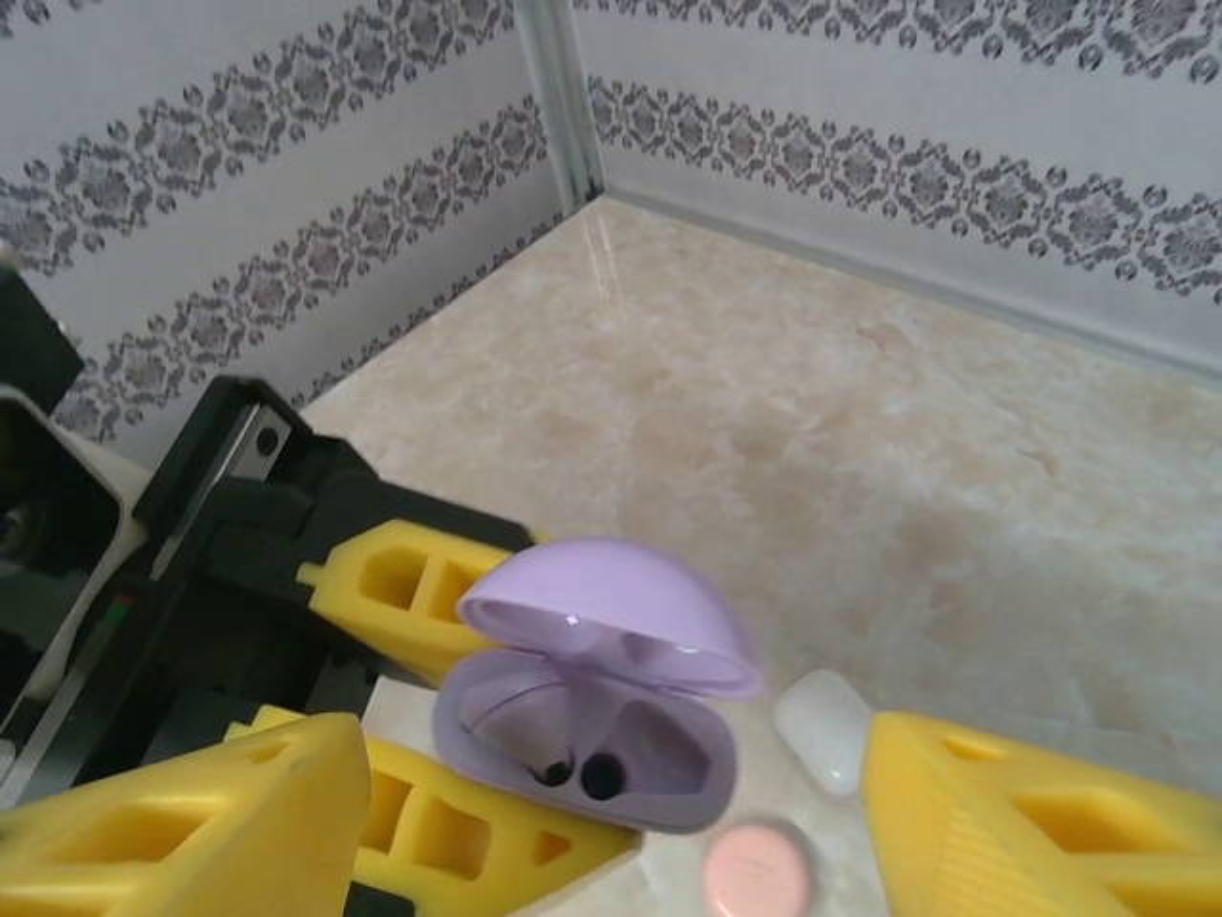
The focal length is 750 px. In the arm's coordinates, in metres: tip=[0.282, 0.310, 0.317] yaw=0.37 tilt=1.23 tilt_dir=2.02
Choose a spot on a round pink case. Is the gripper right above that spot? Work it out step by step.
Round pink case: at (760, 872)
Going straight down, the gripper lands at: (645, 813)
Error right in the image ~ 0.012 m
Error up in the image ~ 0.062 m, after correcting for the viewing angle (in raw pixels, the point is below the landing spot)
Image right, in the arm's axes = (cos(yaw), sin(yaw)) = (cos(0.37), sin(0.37)) = (0.932, 0.362)
Image up, in the arm's axes = (-sin(yaw), cos(yaw)) = (-0.362, 0.932)
Move = error right * image right + error up * image up = 0.012 * (0.932, 0.362) + 0.062 * (-0.362, 0.932) = (-0.011, 0.062) m
Goal = tip + move = (0.282, 0.310) + (-0.011, 0.062) = (0.271, 0.372) m
Distance to move = sqrt((-0.011)**2 + 0.062**2) = 0.063 m
Lined up (within 0.02 m)? 0.063 >= 0.02, so no
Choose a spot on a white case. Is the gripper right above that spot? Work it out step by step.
White case: at (825, 730)
Going straight down, the gripper lands at: (645, 813)
Error right in the image ~ 0.052 m
Error up in the image ~ 0.123 m
Image right, in the arm's axes = (cos(yaw), sin(yaw)) = (cos(0.37), sin(0.37)) = (0.932, 0.362)
Image up, in the arm's axes = (-sin(yaw), cos(yaw)) = (-0.362, 0.932)
Move = error right * image right + error up * image up = 0.052 * (0.932, 0.362) + 0.123 * (-0.362, 0.932) = (0.004, 0.133) m
Goal = tip + move = (0.282, 0.310) + (0.004, 0.133) = (0.286, 0.443) m
Distance to move = sqrt(0.004**2 + 0.133**2) = 0.133 m
Lined up (within 0.02 m)? 0.133 >= 0.02, so no
